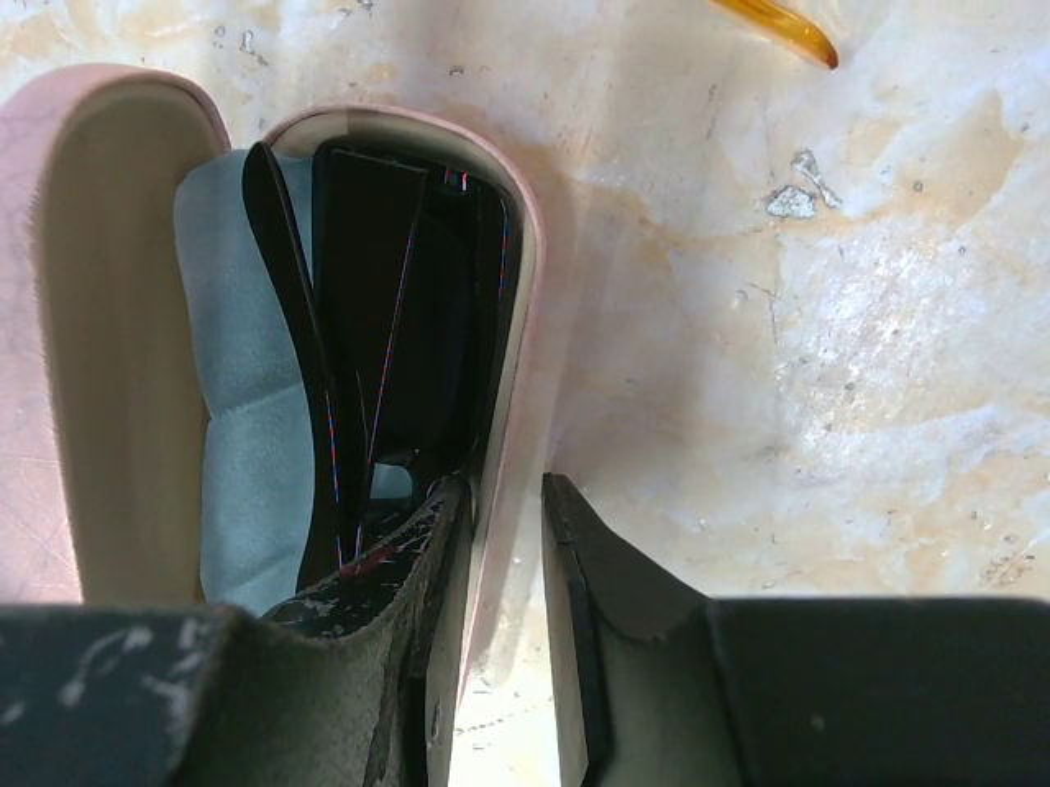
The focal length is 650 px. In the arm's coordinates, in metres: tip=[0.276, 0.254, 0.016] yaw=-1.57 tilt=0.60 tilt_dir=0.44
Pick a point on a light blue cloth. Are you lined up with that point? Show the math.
Light blue cloth: at (256, 495)
Where the gripper would land, going straight down: (514, 477)
Offset right in the picture ≈ -0.045 m
Offset up in the picture ≈ 0.005 m (measured in the arm's xy plane; from this camera angle, the point appears below the landing spot)
Picture right, in the arm's axes = (cos(yaw), sin(yaw)) = (cos(-1.57), sin(-1.57)) = (0.001, -1.000)
Picture up, in the arm's axes = (-sin(yaw), cos(yaw)) = (1.000, 0.001)
Move = offset right * picture right + offset up * picture up = -0.045 * (0.001, -1.000) + 0.005 * (1.000, 0.001) = (0.005, 0.045) m
Goal = tip + move = (0.276, 0.254) + (0.005, 0.045) = (0.281, 0.299) m
Distance to move = sqrt(0.005^2 + 0.045^2) = 0.045 m
Lined up (within 0.02 m)? 0.045 >= 0.02, so no
